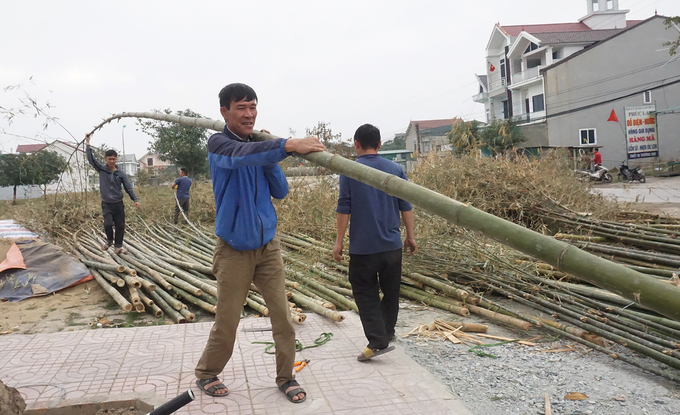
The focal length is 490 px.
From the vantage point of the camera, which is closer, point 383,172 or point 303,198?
point 383,172

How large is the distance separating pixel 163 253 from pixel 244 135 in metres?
4.96

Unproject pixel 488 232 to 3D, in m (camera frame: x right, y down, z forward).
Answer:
(0.47, 0.08, 1.55)

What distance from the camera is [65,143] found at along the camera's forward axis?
609 centimetres

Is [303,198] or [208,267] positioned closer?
[208,267]

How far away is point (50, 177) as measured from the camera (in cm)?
1700

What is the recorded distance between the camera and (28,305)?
5.29m

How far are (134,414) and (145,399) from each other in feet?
0.29

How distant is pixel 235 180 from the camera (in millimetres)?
2682

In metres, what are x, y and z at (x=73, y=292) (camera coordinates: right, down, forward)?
(-3.15, 1.00, 5.80)

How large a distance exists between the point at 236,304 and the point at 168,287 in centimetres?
280

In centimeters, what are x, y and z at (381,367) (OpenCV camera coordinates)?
(27, 105, 321)

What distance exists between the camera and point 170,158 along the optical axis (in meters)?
22.6

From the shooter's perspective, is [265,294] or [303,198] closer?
[265,294]

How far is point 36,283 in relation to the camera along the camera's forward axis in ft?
18.9

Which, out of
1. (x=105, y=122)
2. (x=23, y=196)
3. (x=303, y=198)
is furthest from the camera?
(x=23, y=196)

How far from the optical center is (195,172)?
24734 millimetres

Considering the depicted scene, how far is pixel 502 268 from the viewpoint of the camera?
486 centimetres

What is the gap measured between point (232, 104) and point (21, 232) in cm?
923

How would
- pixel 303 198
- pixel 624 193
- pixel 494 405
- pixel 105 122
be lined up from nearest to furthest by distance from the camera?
pixel 494 405 < pixel 105 122 < pixel 303 198 < pixel 624 193

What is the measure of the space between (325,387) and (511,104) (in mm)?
34709

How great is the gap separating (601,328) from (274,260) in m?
2.45

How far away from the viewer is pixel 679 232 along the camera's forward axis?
5.86 m
